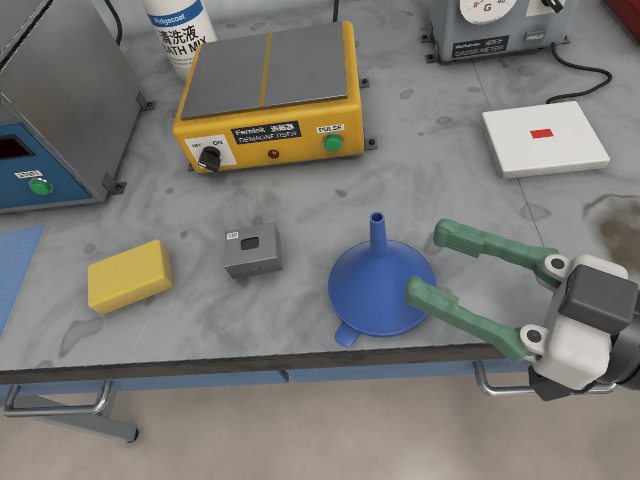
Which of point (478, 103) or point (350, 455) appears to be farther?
point (350, 455)

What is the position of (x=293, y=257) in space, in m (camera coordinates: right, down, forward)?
(-0.031, 0.021, 0.468)

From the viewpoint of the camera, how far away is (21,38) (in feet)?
1.48

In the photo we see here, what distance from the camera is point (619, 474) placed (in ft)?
3.22

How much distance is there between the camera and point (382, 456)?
1.08 metres

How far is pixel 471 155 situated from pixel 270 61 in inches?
11.61

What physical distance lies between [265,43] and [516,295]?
18.24 inches

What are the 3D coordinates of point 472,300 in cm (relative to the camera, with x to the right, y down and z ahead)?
(15.6, 6.2, 40.5)

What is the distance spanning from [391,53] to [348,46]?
16.2 cm

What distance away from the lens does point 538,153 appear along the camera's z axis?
478mm

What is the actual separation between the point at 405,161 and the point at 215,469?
3.451 ft

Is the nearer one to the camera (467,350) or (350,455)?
(467,350)

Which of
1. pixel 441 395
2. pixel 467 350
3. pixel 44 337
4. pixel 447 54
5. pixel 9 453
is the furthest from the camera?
pixel 9 453

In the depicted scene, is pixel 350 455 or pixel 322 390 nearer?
pixel 350 455

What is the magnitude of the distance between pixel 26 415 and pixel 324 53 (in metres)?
0.62

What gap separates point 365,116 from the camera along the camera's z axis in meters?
0.59

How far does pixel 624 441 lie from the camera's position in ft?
3.34

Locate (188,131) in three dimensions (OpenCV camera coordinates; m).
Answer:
(-0.165, -0.136, 0.495)

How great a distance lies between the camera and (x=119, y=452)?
1.19 metres

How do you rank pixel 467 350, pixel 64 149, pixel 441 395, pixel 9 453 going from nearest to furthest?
pixel 467 350 → pixel 64 149 → pixel 441 395 → pixel 9 453

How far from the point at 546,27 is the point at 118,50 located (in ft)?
2.12

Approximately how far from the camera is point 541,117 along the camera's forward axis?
0.51 meters

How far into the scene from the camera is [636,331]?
0.805ft
